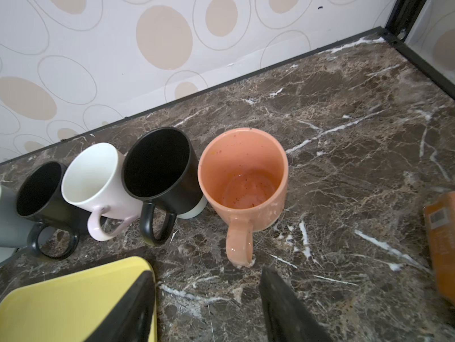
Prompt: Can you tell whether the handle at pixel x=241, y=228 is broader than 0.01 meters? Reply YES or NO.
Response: YES.

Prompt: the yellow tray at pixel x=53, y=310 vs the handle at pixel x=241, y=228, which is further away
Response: yellow tray

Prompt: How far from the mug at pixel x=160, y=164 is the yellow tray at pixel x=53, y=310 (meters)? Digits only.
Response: 0.249

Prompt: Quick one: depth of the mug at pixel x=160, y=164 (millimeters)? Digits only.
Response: 265

